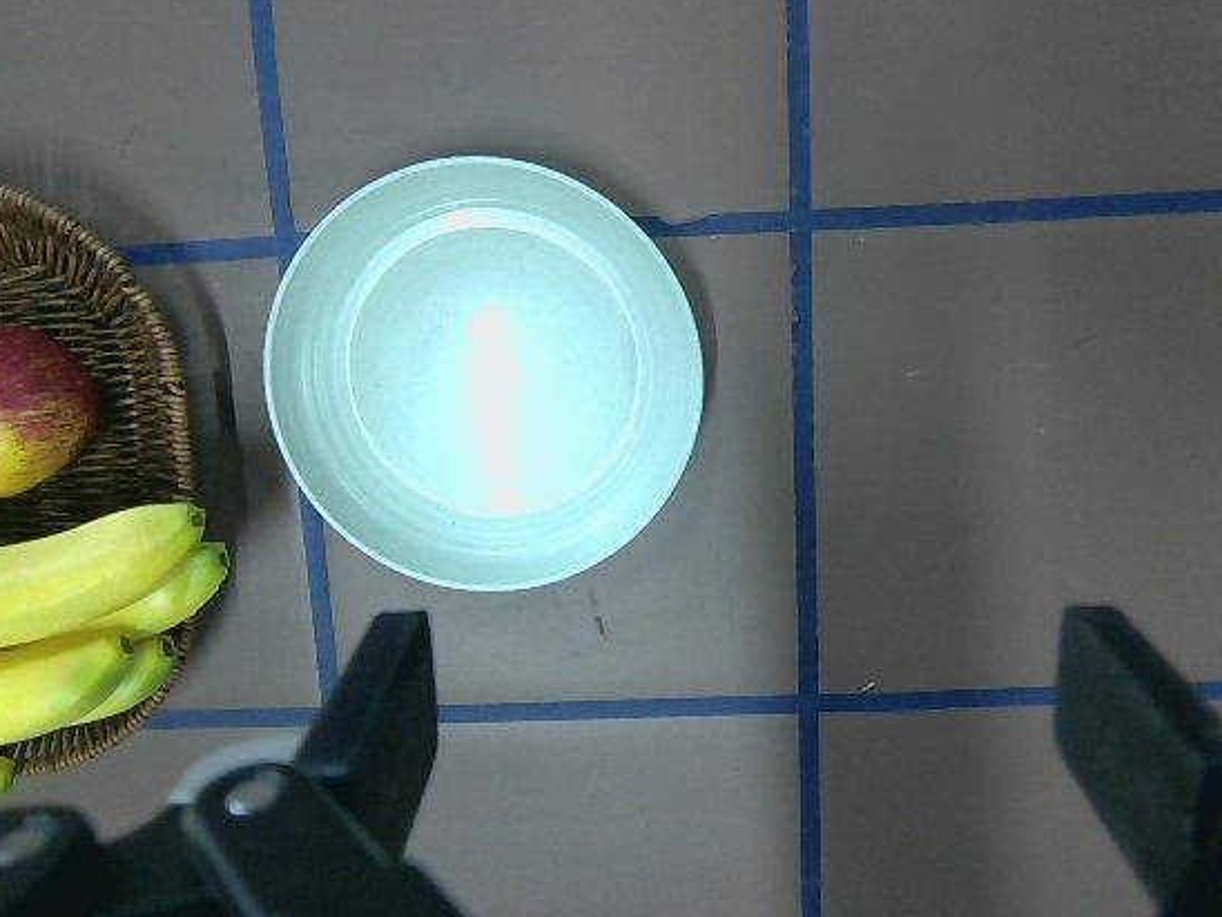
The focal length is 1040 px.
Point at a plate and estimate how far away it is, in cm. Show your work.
Location: (485, 380)
Endpoints: (326, 217), (638, 529)
Apparent size = sqrt((638 - 326)**2 + (529 - 217)**2) = 441 px
Actual size ~ 19.7 cm
Depth = focal length * actual size / apparent size = 1040 * 19.7 / 441 = 46.5 cm
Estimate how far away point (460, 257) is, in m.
0.476
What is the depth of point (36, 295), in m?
0.482
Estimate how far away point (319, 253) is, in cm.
46.3
